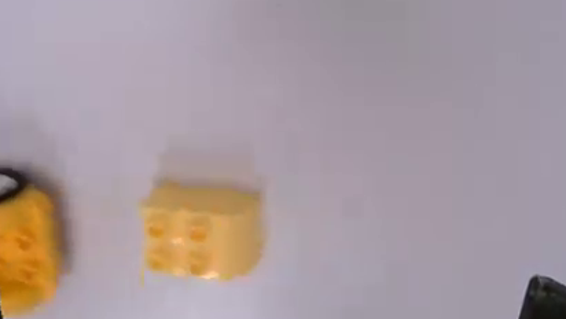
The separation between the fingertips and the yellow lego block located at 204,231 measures 4.7 inches.
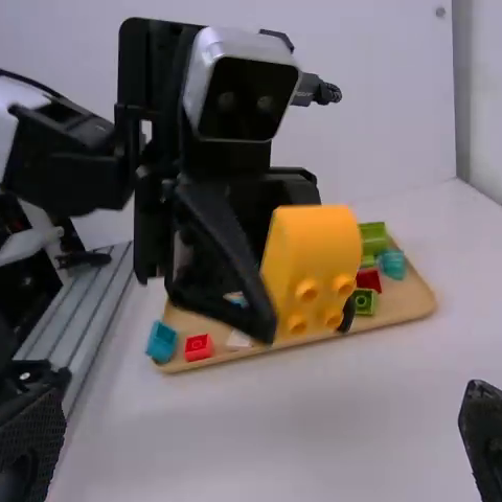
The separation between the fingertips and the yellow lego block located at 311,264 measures 2.4 inches.
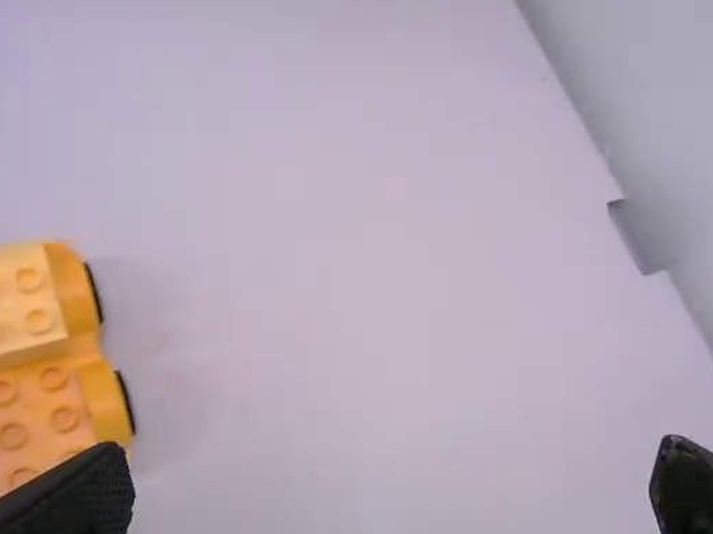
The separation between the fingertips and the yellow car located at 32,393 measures 6.4 inches.
